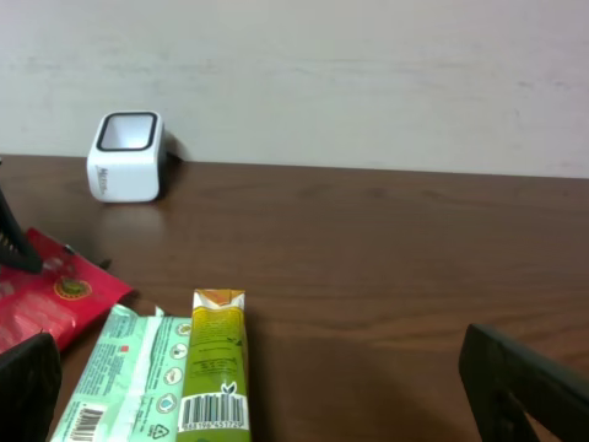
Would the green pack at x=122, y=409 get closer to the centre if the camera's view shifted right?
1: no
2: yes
1
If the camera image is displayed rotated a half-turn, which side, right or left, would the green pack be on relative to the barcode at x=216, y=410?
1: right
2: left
1
